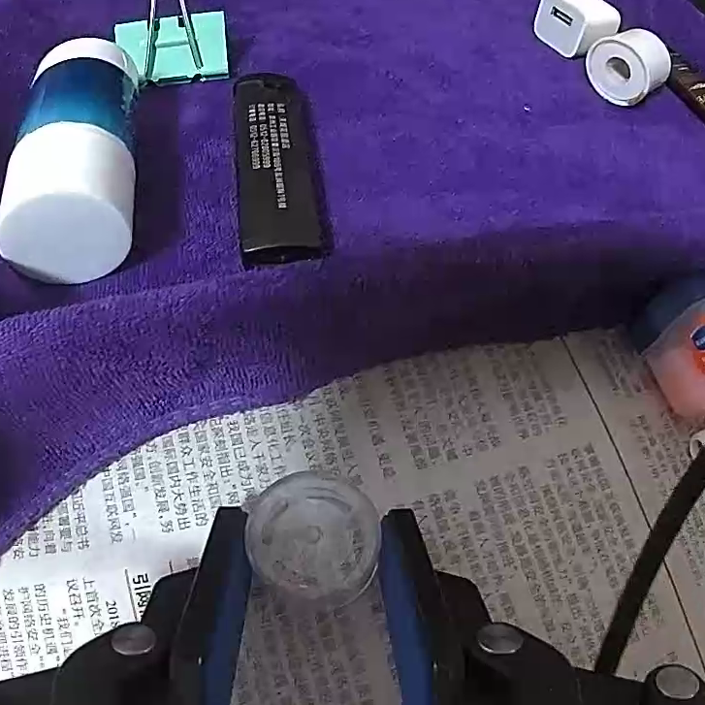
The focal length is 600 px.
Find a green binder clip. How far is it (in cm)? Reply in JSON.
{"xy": [169, 37], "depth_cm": 18.8}
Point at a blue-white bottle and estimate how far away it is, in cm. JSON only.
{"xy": [72, 168], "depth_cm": 12.8}
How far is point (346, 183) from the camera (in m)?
0.173
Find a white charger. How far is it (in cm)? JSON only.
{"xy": [573, 22], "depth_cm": 21.0}
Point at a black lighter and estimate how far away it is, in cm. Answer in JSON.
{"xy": [277, 168], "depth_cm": 15.9}
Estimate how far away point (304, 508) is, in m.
0.115
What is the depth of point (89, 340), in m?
0.108
